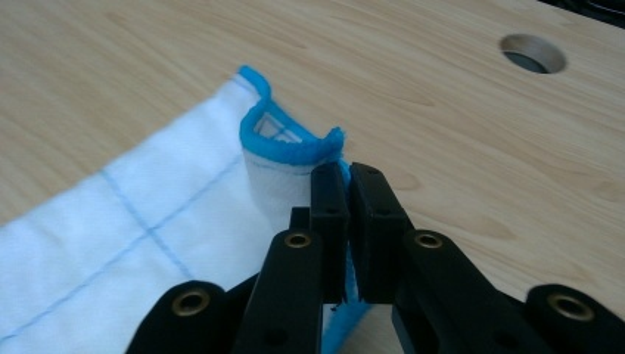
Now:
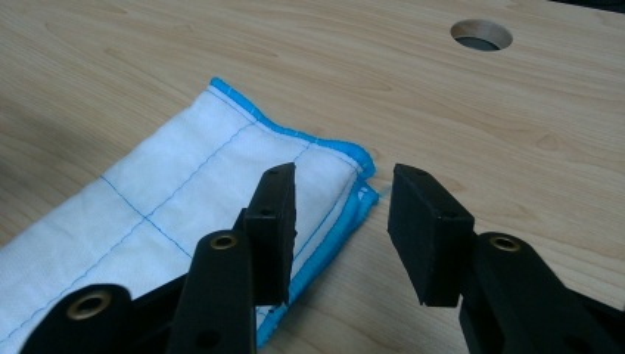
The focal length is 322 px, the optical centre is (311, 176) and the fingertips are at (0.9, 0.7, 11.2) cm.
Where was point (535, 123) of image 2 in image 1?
[594, 166]
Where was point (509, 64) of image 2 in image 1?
[565, 92]
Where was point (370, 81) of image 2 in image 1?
[410, 93]
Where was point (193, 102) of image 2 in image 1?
[215, 93]
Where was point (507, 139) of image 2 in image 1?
[563, 182]
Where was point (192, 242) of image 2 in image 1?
[202, 269]
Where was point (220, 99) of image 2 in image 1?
[248, 94]
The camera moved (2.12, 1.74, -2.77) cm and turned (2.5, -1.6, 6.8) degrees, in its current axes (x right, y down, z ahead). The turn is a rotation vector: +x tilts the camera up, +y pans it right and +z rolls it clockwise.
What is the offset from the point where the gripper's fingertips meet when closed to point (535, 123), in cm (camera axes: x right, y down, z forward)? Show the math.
Same point in image 1: (594, 166)
Lens distortion: small
With the camera's turn undone = (594, 166) rotated by (-2.5, 1.6, -6.8) degrees = (607, 145)
Shift in x = 607 - 535 = 72 px
Pixels from centre = 607 - 311 = 296 px
Depth = (focal length * move right - pixels from centre * move ahead) / shift = (322 * 2.12 - 296 * (-2.77)) / 72 = (682.64 - (-819.92)) / 72 = 1502.56 / 72 = 20.9 cm
Right of the camera: about 14.7 cm
Down from the camera: about -3.5 cm
Offset = (right, down, depth) - fingertips = (14.7, -3.5, 20.9) - (0.9, 0.7, 11.2) = (13.8, -4.2, 9.7) cm
Would the fingertips close on that exact spot? no
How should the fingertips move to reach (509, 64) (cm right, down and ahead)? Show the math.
Same point in image 1: (565, 92)
Lens distortion: small
With the camera's turn undone = (565, 92) rotated by (-2.5, 1.6, -6.8) degrees = (565, 75)
Shift in x = 565 - 509 = 56 px
Pixels from centre = 565 - 311 = 254 px
Depth = (focal length * move right - pixels from centre * move ahead) / shift = (322 * 2.12 - 254 * (-2.77)) / 56 = (682.64 - (-703.58)) / 56 = 1386.22 / 56 = 24.8 cm
Right of the camera: about 15.4 cm
Down from the camera: about -8.8 cm
Offset = (right, down, depth) - fingertips = (15.4, -8.8, 24.8) - (0.9, 0.7, 11.2) = (14.5, -9.5, 13.6) cm
Would the fingertips close on that exact spot? no
